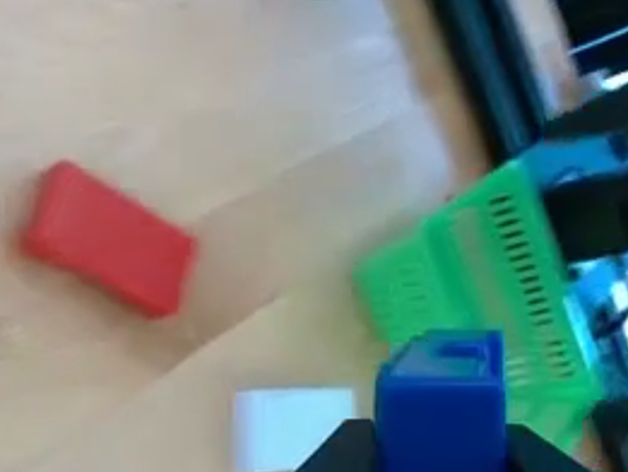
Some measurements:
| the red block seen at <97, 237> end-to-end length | 2.4 inches |
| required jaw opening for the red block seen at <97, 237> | 1.3 inches |
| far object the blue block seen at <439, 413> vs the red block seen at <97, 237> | The red block |
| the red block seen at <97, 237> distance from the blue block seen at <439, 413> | 8.5 inches |
